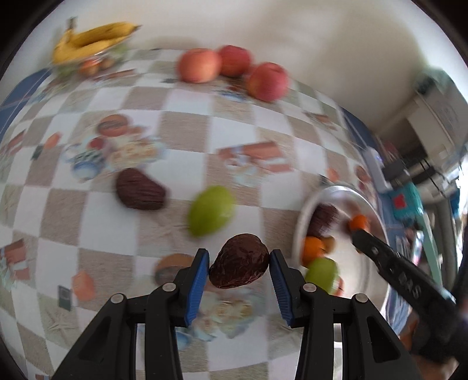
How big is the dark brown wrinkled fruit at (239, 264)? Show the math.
Physical size ≈ 4.2 cm
Endpoints: (225, 289), (257, 236)
Size in pixels = sqrt((257 - 225)^2 + (289 - 236)^2) = 62 px
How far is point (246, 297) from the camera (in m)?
0.163
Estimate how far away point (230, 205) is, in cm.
15.9
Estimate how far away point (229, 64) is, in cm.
25.3
